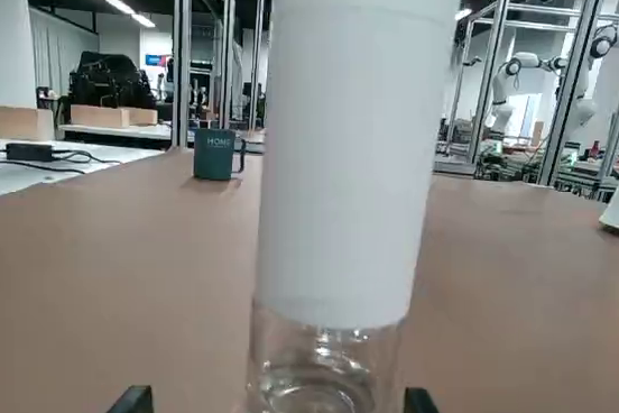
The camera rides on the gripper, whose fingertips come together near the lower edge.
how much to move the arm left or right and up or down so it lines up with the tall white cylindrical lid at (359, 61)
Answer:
2.4 cm to the right, 10.7 cm up
